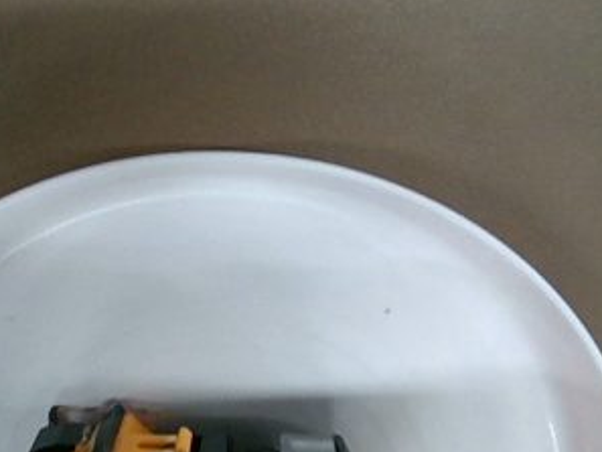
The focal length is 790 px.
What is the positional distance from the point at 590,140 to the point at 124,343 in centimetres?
10.9

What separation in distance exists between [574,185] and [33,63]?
0.383ft

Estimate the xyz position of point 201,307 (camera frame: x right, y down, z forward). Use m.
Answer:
(-0.022, 0.018, 0.170)

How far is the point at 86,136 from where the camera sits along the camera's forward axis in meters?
0.160

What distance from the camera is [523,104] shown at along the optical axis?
0.167 m

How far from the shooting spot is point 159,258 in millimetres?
164

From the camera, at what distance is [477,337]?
17.6 centimetres

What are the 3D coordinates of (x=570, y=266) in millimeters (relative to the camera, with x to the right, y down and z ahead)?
(60, 9, 179)

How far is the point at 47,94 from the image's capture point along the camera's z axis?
0.156 metres

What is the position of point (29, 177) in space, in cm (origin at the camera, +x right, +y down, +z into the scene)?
(-5.7, -1.0, 16.1)

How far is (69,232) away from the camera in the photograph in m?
0.159

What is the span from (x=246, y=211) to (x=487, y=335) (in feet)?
0.198

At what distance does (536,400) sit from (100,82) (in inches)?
4.67

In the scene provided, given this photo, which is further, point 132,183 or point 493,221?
point 493,221

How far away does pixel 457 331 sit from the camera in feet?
0.577

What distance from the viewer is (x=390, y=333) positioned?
17.6cm

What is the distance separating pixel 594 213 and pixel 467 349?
0.041m

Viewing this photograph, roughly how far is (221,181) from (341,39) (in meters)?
0.037

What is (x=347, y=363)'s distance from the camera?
0.177 meters
